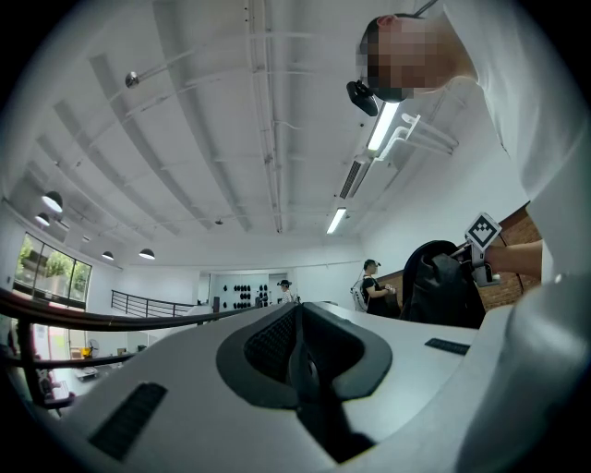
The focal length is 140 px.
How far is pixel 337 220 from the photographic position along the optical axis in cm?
327.0

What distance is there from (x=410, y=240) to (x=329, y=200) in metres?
2.18

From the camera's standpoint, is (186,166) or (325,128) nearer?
(325,128)

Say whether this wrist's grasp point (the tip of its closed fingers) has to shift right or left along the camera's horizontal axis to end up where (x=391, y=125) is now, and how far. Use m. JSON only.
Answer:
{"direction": "right", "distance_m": 1.256}

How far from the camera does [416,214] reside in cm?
243.8

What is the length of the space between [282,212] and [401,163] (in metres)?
2.96

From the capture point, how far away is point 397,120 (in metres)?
1.26

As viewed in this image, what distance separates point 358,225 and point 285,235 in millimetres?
2476

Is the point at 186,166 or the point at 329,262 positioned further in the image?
the point at 329,262

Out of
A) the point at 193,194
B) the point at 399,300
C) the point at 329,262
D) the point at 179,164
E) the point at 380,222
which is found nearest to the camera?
the point at 179,164

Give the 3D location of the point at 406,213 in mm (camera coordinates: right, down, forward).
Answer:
(2539, -496, 2700)

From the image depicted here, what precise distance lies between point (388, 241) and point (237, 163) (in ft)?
13.21

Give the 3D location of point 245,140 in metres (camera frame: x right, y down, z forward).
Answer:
(-0.878, -1.629, 2.053)

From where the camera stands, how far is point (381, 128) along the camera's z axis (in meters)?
1.31

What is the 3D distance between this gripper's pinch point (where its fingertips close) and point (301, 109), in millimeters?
2384

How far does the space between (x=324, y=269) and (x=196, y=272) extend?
4.51 m

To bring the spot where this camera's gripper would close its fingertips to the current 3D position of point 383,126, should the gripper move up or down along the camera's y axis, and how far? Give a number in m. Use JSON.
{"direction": "up", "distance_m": 1.388}

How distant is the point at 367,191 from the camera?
2310mm

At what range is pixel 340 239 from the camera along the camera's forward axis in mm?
4720

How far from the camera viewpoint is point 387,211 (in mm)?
3338

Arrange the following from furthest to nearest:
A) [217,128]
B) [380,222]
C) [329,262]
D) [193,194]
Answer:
1. [329,262]
2. [380,222]
3. [193,194]
4. [217,128]

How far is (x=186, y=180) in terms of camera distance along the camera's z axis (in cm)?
265.7

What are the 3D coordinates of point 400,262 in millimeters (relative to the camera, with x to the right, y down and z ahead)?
(2495, 659, 2866)

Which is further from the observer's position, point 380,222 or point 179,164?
point 380,222

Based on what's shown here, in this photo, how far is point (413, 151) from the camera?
1928 mm

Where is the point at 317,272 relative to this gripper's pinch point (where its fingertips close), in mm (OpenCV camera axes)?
(649, 1127, 4152)

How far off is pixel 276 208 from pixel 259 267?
6.670 feet
